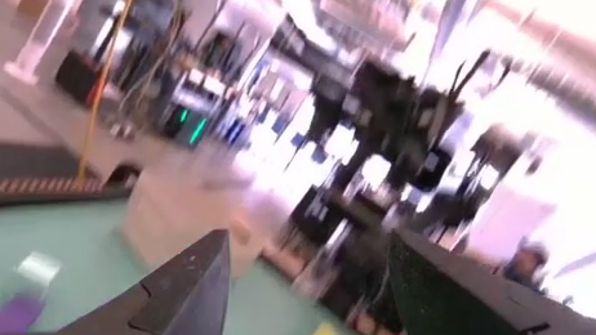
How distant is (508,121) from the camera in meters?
3.980

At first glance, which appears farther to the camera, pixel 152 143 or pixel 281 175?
pixel 281 175

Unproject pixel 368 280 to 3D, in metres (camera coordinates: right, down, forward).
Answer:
(0.116, 0.190, 0.707)

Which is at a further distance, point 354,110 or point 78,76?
point 78,76

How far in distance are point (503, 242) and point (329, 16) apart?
115.73 inches

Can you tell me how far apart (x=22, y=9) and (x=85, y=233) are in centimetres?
576.2

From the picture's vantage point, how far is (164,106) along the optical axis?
4.612 metres

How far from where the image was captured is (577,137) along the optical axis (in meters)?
3.915

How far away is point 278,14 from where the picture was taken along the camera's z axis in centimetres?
472.5

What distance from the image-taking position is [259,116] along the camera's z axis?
192.68 inches

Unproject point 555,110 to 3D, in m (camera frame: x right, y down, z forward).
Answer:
(2.259, -0.504, 3.855)

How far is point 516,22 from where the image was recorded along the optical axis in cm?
353.5

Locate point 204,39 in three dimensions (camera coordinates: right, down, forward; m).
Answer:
(-1.077, -1.464, 4.741)

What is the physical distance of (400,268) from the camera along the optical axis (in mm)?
96

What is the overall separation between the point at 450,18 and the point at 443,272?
11.687ft

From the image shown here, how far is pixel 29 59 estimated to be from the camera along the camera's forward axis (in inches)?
137.54

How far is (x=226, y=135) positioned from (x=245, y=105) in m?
0.428

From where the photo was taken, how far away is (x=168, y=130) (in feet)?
15.397

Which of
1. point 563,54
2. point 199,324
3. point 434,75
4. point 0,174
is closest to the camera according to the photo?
point 199,324

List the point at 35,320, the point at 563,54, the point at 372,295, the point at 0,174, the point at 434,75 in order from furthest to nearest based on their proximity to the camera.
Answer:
the point at 434,75 > the point at 563,54 > the point at 0,174 > the point at 372,295 > the point at 35,320

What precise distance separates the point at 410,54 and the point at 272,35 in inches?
60.26

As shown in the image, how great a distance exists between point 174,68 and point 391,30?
7.746 ft

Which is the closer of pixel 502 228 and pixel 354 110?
pixel 354 110
